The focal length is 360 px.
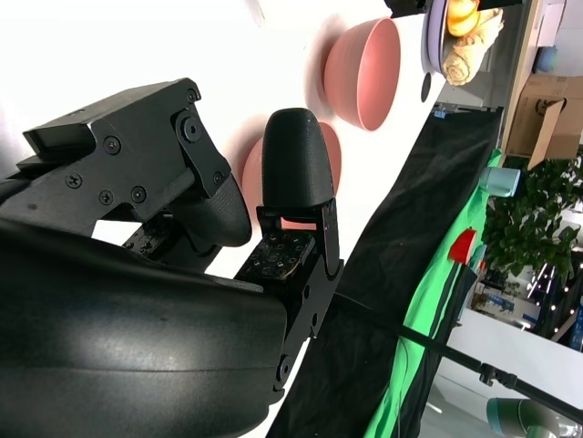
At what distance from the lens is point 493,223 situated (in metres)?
3.312

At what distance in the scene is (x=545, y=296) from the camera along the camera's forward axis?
14.118 feet

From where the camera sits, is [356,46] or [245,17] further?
[356,46]

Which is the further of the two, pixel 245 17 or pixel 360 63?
pixel 360 63

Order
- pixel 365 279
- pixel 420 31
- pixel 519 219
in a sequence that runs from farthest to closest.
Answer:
pixel 519 219 → pixel 365 279 → pixel 420 31

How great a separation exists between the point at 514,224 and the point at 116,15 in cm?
371.4

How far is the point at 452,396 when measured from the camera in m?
1.543

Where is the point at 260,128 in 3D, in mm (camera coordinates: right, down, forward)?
(-31, -88, 341)

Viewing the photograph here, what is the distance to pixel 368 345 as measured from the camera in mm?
963

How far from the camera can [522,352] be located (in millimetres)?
1559

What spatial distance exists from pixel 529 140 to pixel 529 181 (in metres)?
1.784

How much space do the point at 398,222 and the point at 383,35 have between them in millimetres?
602

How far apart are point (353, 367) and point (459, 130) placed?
0.712 meters

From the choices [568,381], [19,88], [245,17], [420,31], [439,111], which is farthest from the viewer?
[568,381]

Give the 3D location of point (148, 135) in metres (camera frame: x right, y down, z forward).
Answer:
(-0.032, -0.019, 0.079)

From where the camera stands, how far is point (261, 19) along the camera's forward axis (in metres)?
0.301

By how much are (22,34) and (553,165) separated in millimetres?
3902

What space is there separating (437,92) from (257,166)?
0.613 metres

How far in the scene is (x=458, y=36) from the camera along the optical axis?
0.639m

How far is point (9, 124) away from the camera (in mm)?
175

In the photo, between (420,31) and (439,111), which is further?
(439,111)

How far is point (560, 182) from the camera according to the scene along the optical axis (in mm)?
3214

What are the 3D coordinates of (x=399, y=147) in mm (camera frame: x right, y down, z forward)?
(201, -141, 683)
